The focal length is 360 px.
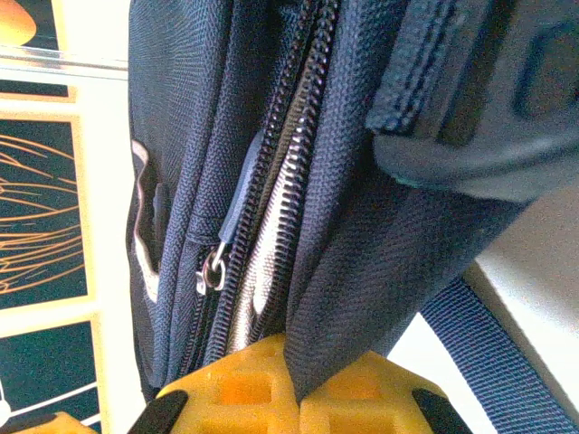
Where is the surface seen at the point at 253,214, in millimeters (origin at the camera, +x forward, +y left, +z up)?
(77, 8, 1)

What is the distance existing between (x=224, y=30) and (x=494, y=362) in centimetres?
10.8

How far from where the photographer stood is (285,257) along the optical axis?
0.238 ft

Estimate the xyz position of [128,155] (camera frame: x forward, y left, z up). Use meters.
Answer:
(0.652, 0.294, 0.119)

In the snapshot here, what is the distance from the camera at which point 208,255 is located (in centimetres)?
9.2

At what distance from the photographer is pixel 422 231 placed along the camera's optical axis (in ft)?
0.167

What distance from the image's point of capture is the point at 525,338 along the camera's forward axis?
0.093 meters

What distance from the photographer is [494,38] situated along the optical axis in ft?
0.145

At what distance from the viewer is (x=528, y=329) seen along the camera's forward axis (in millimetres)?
93

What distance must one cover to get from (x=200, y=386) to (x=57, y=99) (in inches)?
28.12

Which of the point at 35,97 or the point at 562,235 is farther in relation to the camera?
the point at 35,97

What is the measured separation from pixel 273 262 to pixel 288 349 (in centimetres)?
1.7

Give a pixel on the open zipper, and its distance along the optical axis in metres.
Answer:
(271, 226), 0.074 metres

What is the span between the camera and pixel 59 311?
58.2cm

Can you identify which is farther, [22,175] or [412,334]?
[22,175]

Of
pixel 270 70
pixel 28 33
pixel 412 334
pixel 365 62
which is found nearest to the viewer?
pixel 365 62

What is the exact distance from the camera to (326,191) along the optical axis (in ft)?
0.203

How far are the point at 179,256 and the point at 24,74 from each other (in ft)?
2.222
